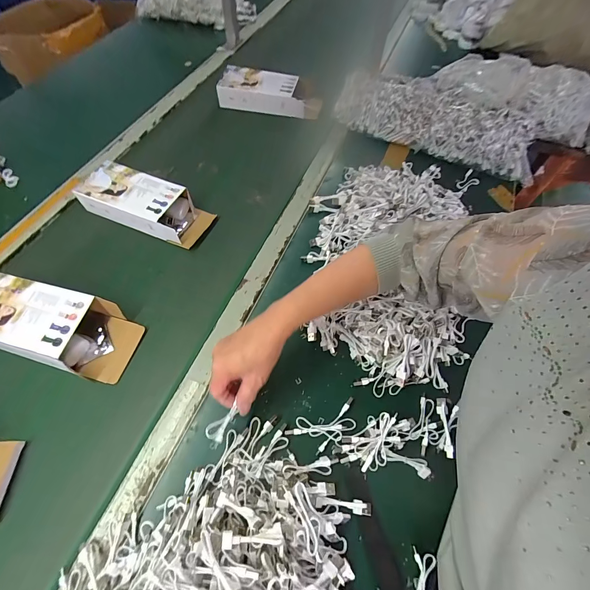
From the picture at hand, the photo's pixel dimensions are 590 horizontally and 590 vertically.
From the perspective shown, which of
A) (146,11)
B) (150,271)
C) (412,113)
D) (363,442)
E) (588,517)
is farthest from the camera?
(146,11)

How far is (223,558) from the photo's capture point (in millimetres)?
301

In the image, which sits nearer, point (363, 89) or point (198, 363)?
point (198, 363)

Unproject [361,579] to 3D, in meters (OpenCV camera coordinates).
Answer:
(0.075, 0.321, 0.346)

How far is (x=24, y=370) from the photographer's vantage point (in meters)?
0.463

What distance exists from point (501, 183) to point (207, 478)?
79.7 centimetres

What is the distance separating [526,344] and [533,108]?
0.780m

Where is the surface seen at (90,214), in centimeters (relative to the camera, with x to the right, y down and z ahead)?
(-40.2, -15.7, 60.1)

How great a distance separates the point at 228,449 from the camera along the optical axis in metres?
0.399

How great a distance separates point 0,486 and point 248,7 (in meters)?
1.392

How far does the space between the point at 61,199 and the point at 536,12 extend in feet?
4.228

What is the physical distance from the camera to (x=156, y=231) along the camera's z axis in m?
0.560

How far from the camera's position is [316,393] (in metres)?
0.447

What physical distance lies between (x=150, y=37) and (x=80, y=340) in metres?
1.161

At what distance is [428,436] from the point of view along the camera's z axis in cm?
41.6

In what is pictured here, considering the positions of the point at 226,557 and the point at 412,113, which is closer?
the point at 226,557

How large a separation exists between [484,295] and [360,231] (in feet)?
0.973

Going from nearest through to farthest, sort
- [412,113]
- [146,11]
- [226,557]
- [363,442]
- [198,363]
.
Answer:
[226,557], [363,442], [198,363], [412,113], [146,11]

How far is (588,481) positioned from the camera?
186 millimetres

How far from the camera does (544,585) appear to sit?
195 millimetres

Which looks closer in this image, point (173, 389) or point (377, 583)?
point (377, 583)

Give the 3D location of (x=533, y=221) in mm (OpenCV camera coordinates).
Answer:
(191, -58, 245)

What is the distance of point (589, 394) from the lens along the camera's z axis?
0.640 ft
